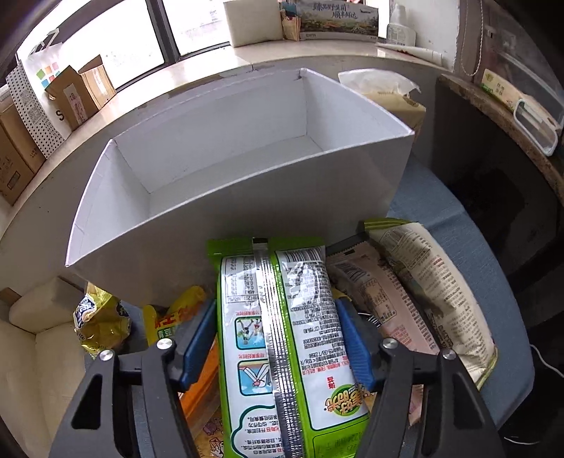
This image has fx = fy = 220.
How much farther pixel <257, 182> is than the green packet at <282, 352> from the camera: 3 centimetres.
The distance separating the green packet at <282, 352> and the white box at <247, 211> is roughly 9 centimetres.
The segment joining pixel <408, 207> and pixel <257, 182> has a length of 21 centimetres.
